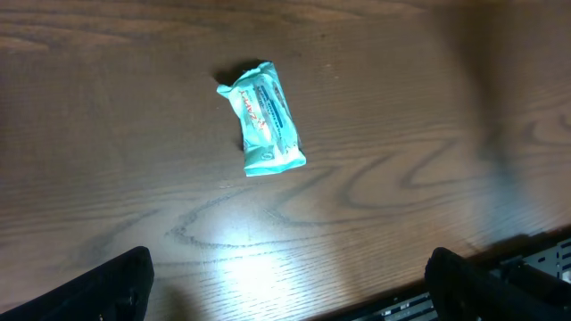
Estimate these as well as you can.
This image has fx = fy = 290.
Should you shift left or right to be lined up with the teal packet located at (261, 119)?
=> Left, that's it.
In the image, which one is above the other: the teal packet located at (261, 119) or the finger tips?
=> The teal packet located at (261, 119) appears above the finger tips in the image.
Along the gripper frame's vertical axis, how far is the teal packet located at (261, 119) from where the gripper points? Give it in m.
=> Go 0.023 m down.
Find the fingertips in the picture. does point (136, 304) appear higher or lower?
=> In the picture, point (136, 304) appears lower than the fingertips.
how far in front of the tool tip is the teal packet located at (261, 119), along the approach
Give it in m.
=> The teal packet located at (261, 119): 0.222 m.
